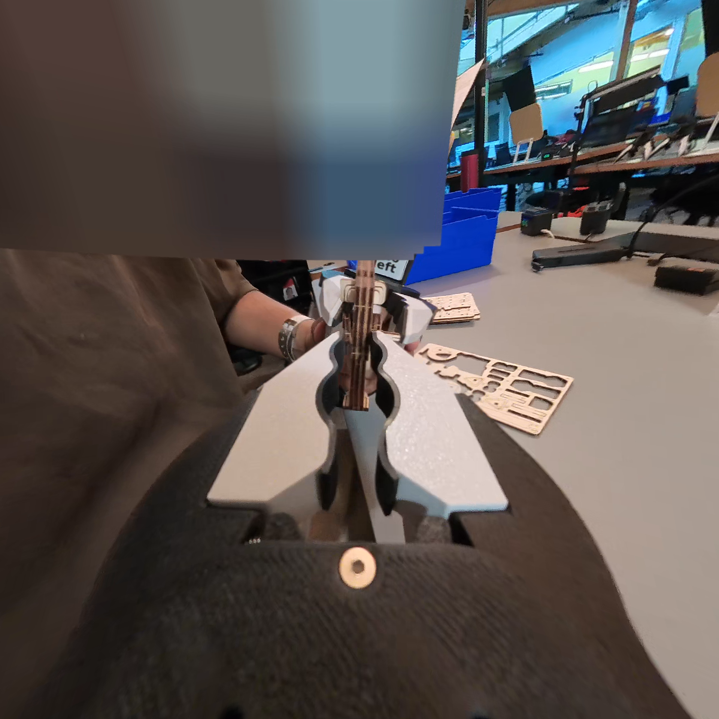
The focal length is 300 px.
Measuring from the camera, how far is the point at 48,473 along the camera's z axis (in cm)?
14.5

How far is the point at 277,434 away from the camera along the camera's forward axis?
79 millimetres

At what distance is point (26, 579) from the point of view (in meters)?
0.131

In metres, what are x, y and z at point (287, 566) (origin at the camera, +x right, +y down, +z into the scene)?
(-0.012, 0.034, 0.050)

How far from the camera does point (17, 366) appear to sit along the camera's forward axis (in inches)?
5.63

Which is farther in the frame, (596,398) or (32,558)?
(596,398)

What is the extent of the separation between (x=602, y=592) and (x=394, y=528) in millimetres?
177

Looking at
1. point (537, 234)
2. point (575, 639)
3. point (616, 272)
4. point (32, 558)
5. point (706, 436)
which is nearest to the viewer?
point (575, 639)

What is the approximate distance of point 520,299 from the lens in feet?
1.548

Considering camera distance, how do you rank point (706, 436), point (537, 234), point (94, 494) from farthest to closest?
1. point (537, 234)
2. point (706, 436)
3. point (94, 494)

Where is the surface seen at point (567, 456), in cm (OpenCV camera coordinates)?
(15.8, 7.3, 22.8)

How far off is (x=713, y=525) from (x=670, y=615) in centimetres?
6.6

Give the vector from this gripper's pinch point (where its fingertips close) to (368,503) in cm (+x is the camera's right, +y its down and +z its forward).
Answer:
(0.7, 12.3, 7.4)

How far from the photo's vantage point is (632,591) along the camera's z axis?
15.6cm

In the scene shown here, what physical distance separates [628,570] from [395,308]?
198 millimetres

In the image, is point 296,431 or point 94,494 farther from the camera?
point 94,494

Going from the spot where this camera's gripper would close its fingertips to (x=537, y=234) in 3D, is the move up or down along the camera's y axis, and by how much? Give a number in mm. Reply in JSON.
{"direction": "up", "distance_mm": 302}

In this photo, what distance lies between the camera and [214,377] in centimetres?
31.2

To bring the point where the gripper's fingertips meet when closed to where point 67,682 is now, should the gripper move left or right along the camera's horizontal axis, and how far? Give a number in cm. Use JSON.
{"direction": "left", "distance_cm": 4.0}

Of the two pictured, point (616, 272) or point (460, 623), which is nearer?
point (460, 623)

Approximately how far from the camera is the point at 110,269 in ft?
0.693

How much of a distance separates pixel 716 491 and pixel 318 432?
0.264m

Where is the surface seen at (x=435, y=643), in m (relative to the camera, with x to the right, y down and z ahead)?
(0.011, 0.040, 0.042)

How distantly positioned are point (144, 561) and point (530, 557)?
70mm

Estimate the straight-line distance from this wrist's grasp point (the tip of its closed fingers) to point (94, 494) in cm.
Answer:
17.6

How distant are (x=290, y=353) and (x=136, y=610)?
1.058 feet

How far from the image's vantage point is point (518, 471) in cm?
7.0
